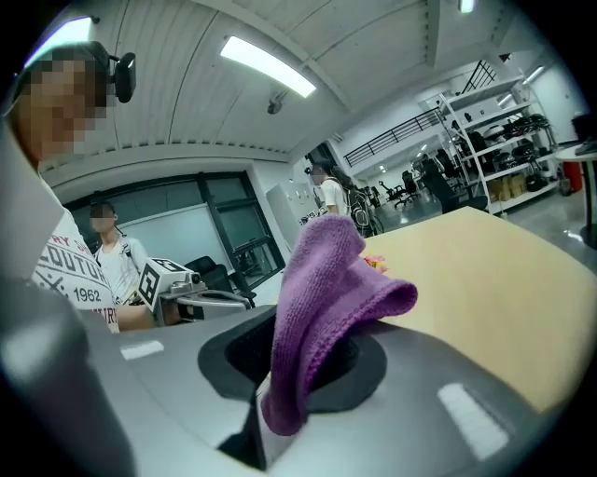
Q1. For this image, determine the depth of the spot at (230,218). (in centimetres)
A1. 247.2 centimetres

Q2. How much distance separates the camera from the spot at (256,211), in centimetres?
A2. 292.7 centimetres

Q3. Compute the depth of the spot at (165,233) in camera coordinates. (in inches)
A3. 65.4 inches

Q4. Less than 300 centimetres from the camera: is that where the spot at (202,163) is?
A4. yep

